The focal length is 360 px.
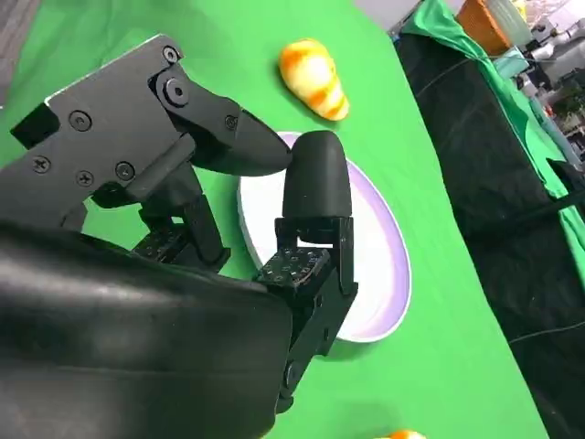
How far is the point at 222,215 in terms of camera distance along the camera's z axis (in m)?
0.258

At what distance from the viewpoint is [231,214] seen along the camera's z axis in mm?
262

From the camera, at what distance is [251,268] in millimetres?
247

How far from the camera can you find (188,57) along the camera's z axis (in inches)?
12.47

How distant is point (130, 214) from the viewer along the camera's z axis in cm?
22.2

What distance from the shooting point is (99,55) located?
258mm
